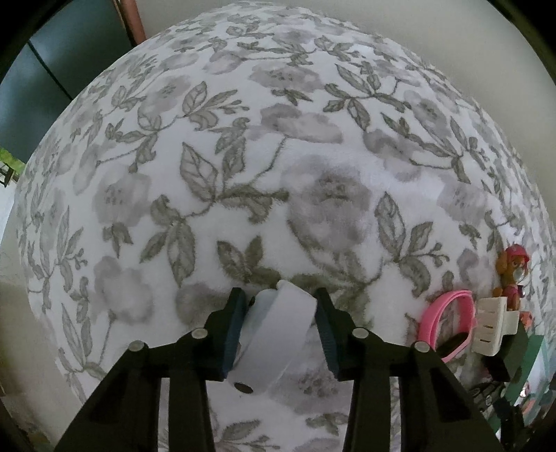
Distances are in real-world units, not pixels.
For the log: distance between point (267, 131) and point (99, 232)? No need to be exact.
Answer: 6 in
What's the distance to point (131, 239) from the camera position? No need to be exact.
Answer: 5 in
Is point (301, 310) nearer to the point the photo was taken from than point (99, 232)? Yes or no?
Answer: yes
